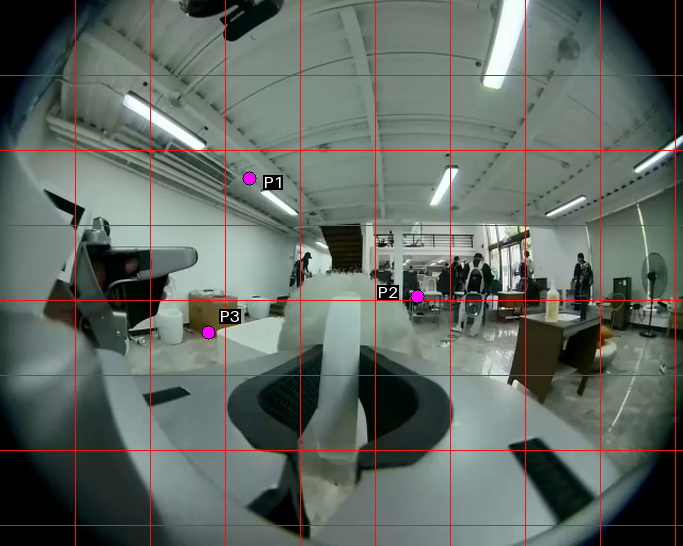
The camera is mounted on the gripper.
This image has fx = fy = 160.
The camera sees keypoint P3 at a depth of 6.7 ft.
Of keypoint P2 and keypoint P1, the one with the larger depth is keypoint P2.
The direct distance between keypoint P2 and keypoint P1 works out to 14.2 ft.
